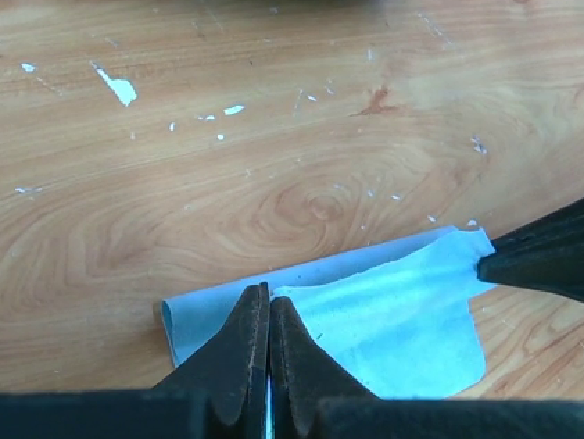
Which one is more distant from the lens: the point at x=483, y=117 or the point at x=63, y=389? the point at x=483, y=117
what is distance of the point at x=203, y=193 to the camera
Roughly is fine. ~0.18 m
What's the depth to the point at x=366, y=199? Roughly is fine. ~0.22 m
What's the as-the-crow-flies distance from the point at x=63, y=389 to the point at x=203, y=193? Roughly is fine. ~0.08 m
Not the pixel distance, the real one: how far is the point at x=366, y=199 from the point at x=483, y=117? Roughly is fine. ~0.10 m
